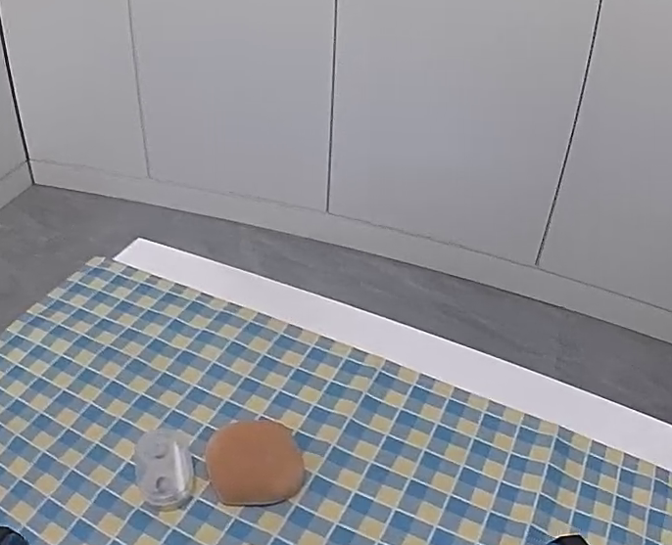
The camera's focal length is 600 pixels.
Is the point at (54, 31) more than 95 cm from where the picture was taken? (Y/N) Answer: Y
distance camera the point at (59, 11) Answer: 125.2 cm
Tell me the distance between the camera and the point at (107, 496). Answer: 36.0 cm
